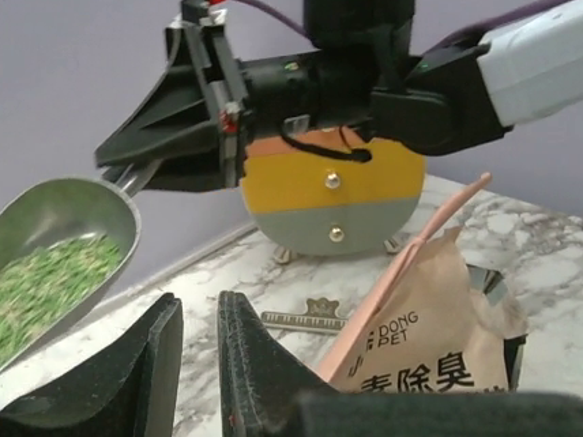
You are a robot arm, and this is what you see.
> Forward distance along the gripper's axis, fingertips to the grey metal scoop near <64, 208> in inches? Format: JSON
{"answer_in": 5.6}
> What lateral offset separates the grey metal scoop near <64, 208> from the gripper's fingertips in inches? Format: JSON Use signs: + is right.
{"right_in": -3.6}
